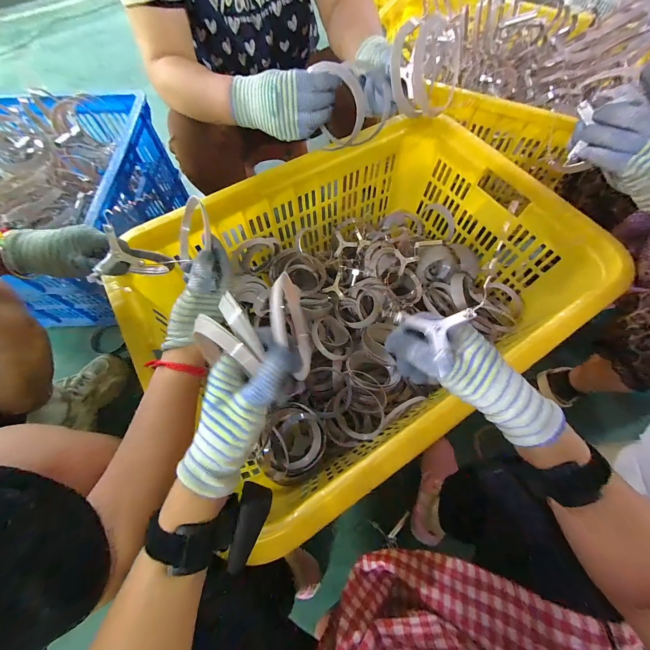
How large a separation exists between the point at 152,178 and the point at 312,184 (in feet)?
1.507

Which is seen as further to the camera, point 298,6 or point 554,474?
point 298,6

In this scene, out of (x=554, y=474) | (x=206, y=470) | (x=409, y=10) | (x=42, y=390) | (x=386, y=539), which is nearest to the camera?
(x=206, y=470)

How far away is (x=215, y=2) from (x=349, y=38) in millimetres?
262

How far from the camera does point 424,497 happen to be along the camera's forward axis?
0.625 metres

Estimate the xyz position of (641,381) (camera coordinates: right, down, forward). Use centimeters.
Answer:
(54.5, 9.8, 48.7)

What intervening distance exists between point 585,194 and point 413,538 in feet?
2.814

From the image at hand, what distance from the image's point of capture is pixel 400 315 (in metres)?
0.284

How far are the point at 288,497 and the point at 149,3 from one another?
0.924 meters

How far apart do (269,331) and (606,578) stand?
38.5 cm

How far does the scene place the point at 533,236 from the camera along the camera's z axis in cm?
62.8

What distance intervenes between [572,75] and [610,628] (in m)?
1.150

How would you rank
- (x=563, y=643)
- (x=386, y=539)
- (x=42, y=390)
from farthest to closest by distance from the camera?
(x=386, y=539), (x=42, y=390), (x=563, y=643)

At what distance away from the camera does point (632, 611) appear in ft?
0.807

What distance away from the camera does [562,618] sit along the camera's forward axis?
29.5 centimetres

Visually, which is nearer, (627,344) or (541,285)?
(627,344)

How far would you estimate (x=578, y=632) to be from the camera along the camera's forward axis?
0.287 metres

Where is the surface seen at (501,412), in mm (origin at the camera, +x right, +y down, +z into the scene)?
(162, 80, 260)

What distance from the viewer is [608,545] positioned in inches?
10.36

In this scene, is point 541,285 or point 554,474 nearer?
point 554,474

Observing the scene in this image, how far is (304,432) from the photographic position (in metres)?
0.643

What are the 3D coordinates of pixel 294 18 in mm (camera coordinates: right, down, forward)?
(-66, -661, 609)

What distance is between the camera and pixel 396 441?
405mm
